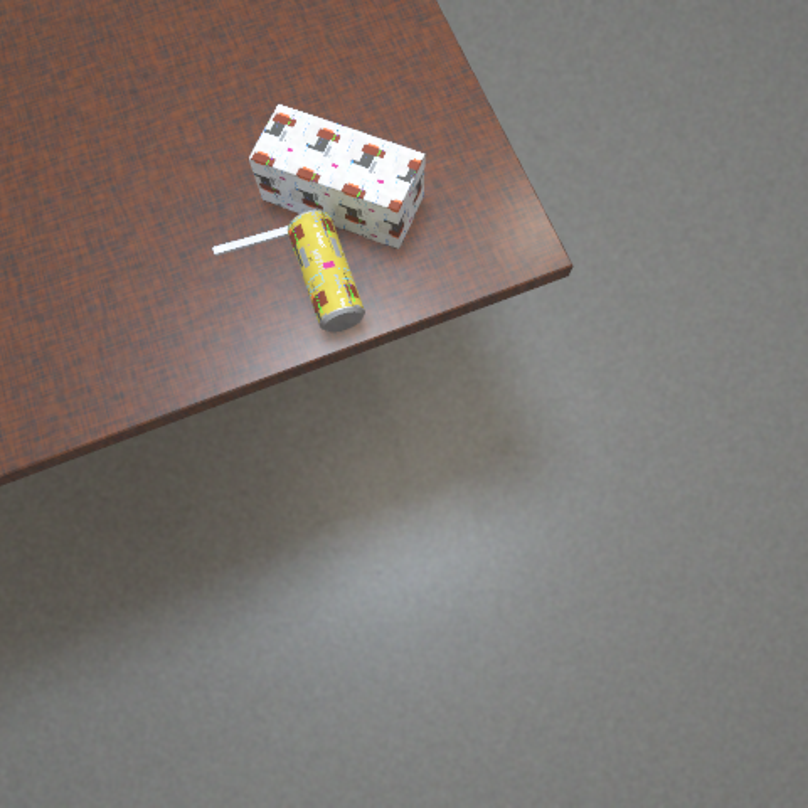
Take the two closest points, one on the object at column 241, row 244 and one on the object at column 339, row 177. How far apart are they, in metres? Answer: 0.008 meters.
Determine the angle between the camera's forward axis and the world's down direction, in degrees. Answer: 17°.
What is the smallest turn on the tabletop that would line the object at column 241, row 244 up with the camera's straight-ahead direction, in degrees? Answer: 74°.
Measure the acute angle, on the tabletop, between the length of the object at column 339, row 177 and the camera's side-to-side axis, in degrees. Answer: 23°.
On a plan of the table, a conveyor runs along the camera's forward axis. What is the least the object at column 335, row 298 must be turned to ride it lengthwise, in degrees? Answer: 18°.
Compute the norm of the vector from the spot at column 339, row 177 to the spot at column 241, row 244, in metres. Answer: 0.150 meters.
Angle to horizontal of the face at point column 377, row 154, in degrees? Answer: 0°.
